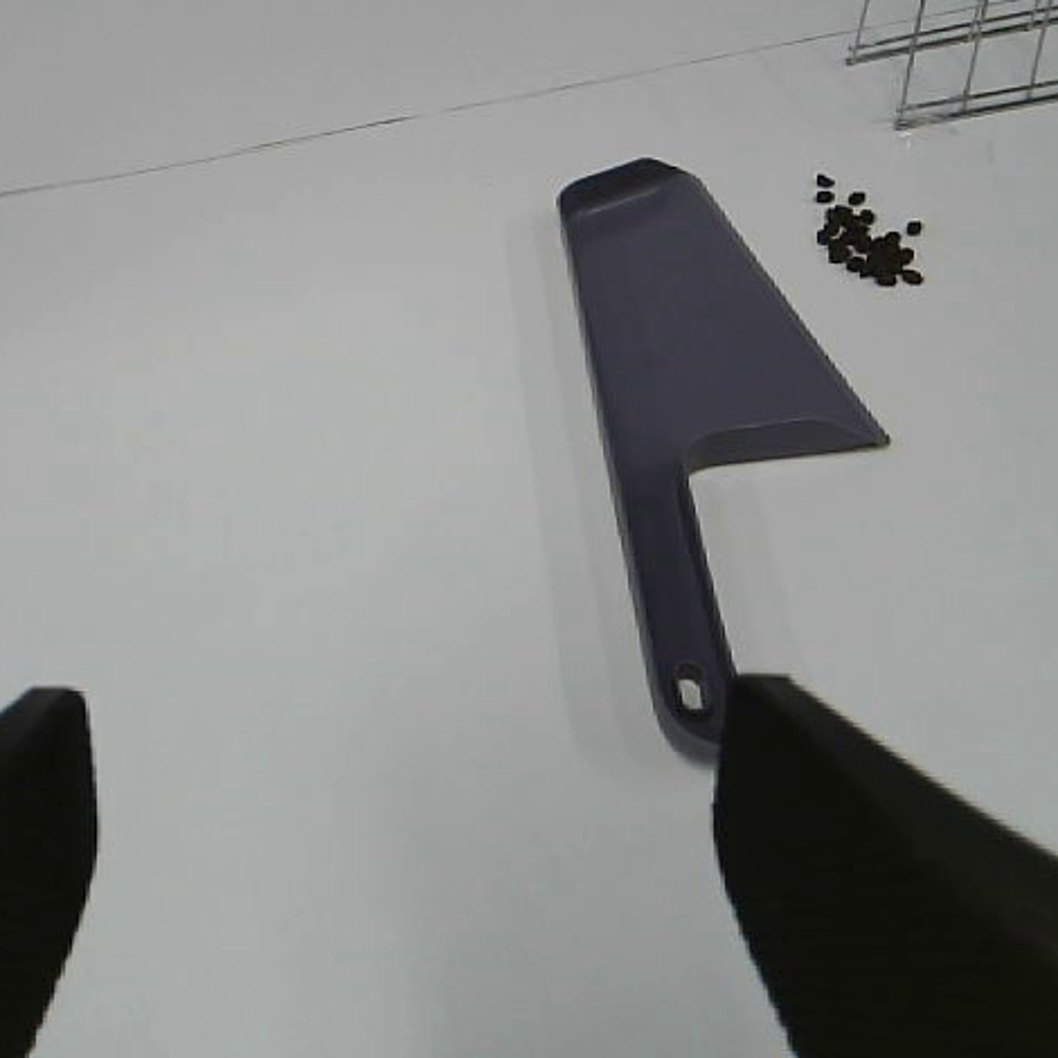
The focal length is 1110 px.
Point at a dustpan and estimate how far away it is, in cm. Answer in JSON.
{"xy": [707, 361], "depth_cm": 50.0}
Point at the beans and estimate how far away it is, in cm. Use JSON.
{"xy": [881, 259], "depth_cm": 52.7}
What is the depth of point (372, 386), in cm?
52.1
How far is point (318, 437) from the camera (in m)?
0.50
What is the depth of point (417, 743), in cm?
39.6
